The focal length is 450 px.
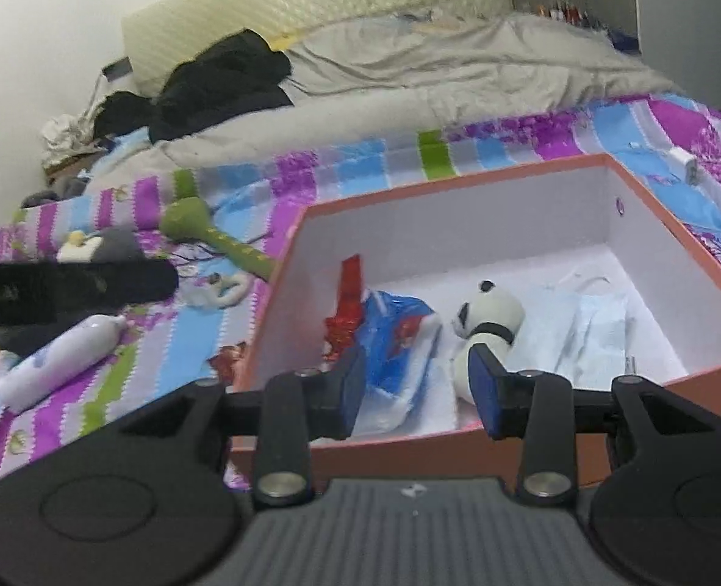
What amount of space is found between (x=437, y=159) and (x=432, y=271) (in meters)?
0.278

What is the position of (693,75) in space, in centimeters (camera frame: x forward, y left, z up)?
(149.7, -153.2, 99.0)

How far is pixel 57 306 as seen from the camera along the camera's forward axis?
13.3 cm

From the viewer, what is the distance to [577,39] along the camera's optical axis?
952 millimetres

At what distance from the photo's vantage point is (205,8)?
1681 millimetres

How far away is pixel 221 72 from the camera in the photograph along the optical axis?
1.086 metres

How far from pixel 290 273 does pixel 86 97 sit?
2287 mm

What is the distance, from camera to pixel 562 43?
94.7 cm

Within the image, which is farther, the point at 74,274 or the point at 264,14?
the point at 264,14

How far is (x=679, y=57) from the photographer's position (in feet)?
4.748

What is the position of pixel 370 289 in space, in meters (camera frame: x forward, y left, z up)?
(0.536, -0.012, 0.005)

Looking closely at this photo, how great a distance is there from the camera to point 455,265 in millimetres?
510

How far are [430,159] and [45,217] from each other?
0.896m

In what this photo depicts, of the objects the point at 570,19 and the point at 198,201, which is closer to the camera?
the point at 198,201

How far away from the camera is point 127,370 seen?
530mm

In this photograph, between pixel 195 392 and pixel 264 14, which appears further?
pixel 264 14

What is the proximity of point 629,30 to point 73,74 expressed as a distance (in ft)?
9.005

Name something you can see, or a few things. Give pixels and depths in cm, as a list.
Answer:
- pale blue face mask (592,332): 35.7 cm
- green long plush (208,232): 70.2 cm
- red packet (348,302): 44.5 cm
- orange box (452,186): 45.2 cm
- blue packet (397,332): 39.1 cm
- white bottle (61,357): 52.4 cm
